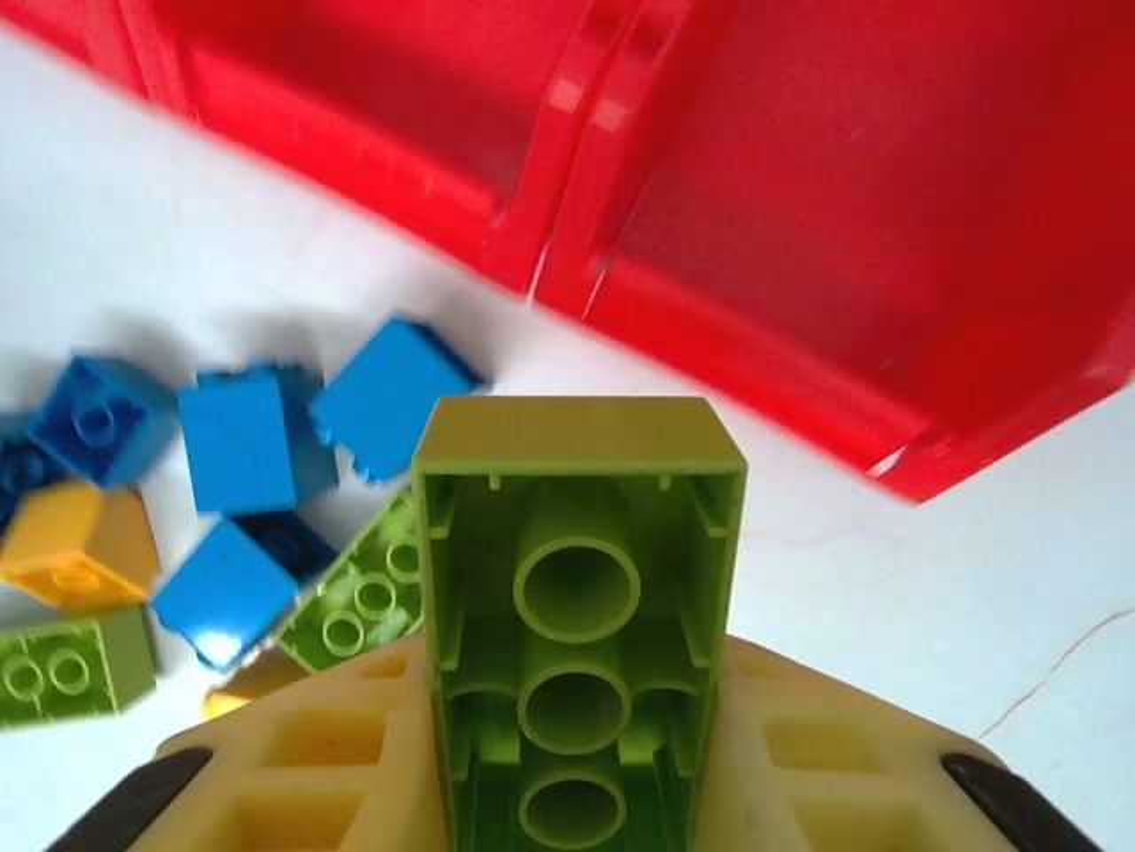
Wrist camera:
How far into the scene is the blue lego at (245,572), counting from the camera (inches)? 8.1 in.
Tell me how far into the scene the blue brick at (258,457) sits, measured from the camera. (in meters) 0.201 m.
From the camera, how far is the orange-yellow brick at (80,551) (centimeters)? 20.9 cm.
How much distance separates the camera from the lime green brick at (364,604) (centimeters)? 21.3 cm.
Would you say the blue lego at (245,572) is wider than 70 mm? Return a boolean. False
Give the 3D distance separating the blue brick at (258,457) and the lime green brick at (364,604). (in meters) 0.055 m.
